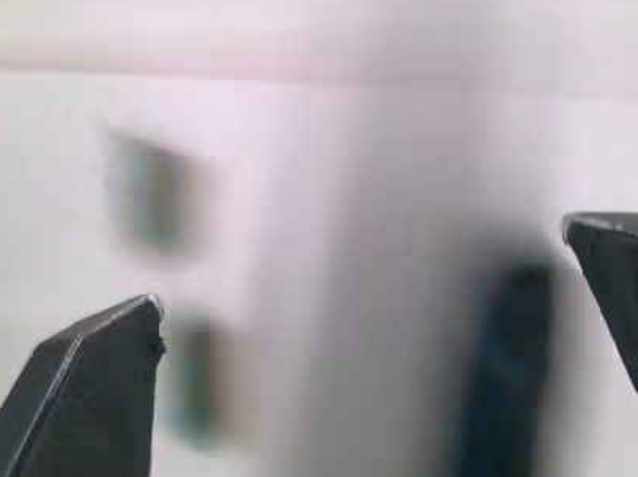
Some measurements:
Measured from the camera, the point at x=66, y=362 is 3.0 inches away.
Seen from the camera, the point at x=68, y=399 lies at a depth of 2.9 inches.
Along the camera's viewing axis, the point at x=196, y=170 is 9.7 inches out.
